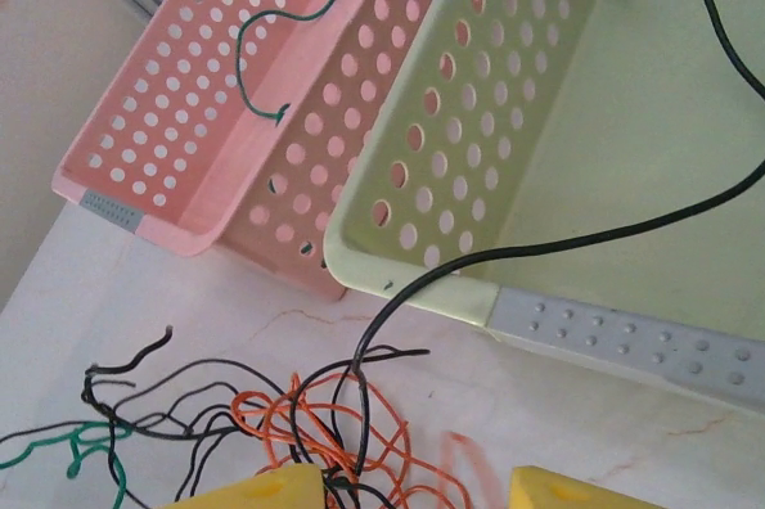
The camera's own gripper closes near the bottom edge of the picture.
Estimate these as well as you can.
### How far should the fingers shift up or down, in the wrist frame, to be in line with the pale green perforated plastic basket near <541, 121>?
46 mm up

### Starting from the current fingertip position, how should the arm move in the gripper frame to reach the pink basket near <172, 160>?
172 mm left, 6 mm up and 296 mm forward

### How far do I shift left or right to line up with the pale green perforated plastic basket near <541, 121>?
56 mm right

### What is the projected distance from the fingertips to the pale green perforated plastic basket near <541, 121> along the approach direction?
170 mm

